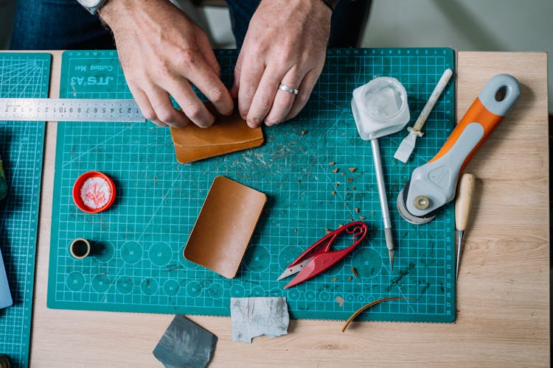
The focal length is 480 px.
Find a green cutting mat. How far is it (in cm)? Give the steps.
Location: (266, 169)
Opposite edges: (54, 210), (449, 207)
Apparent size = sqrt((449 - 54)**2 + (210 - 207)**2) = 395 px
Real size ~ 45.2 cm
Distance from the camera = focal length * real size / apparent size = 480 * 45.2 / 395 = 54.9 cm
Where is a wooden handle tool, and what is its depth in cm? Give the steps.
Location: (463, 210)
Opposite edges: (456, 278), (467, 174)
Apparent size = sqrt((467 - 456)**2 + (278 - 174)**2) = 105 px
Real size ~ 11.4 cm
Distance from the camera = focal length * real size / apparent size = 480 * 11.4 / 105 = 52.1 cm
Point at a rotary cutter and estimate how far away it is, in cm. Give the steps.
Location: (456, 152)
Opposite edges: (406, 220), (512, 77)
Apparent size = sqrt((512 - 406)**2 + (220 - 77)**2) = 178 px
Real size ~ 19.1 cm
Distance from the camera = focal length * real size / apparent size = 480 * 19.1 / 178 = 51.5 cm
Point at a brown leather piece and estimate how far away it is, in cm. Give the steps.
Location: (225, 227)
Opposite edges: (208, 268), (242, 185)
Apparent size = sqrt((242 - 208)**2 + (268 - 185)**2) = 90 px
Real size ~ 10.2 cm
Distance from the camera = focal length * real size / apparent size = 480 * 10.2 / 90 = 54.4 cm
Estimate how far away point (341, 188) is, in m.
0.547
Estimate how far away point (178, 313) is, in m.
0.542
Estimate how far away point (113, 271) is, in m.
0.551
